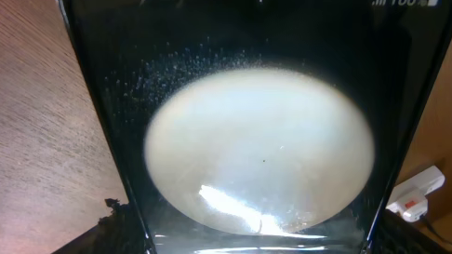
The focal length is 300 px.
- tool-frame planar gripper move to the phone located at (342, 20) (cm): right: 1.7 / up: 6.3
